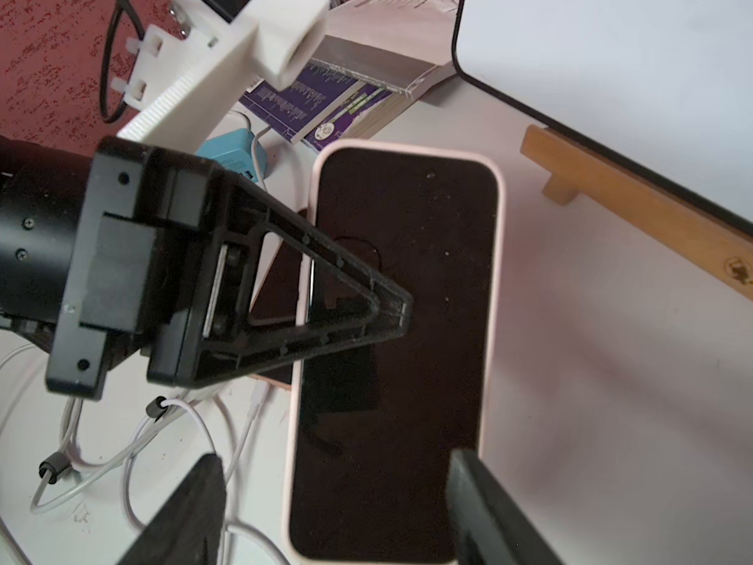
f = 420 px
Projected onto the approach axis, the distance from the fingertips to the wooden stand at [699, 234] comes to 12.0cm.
The gap from the gripper tips to the phone at [386, 402] is around 6.9cm.
Taken left-right from the claw, the wooden stand at [699, 234] is located 17.4cm right.
